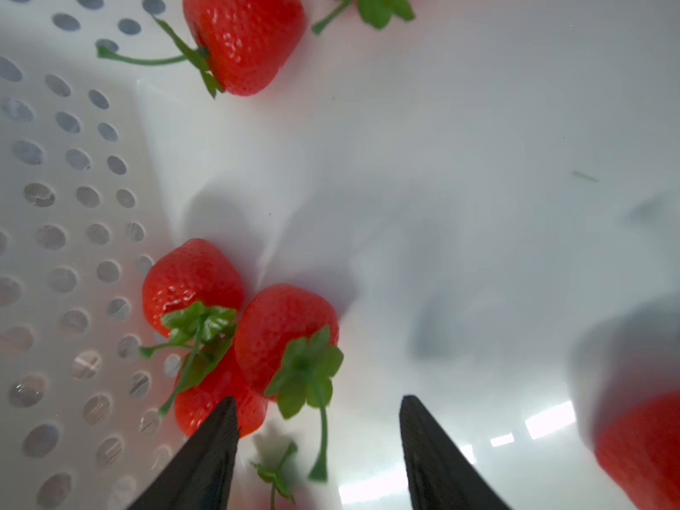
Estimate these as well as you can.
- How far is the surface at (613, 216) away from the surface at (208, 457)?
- ~13.4 cm
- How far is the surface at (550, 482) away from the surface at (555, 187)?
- ~9.6 cm
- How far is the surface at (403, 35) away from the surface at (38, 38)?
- ~14.1 cm
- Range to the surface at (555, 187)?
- ~9.8 cm
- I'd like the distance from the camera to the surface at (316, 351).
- ~9.6 cm
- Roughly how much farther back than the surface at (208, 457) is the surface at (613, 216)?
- ~2.4 cm
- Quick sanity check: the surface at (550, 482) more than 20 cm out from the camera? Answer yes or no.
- no
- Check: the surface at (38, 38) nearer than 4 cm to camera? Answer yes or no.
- no
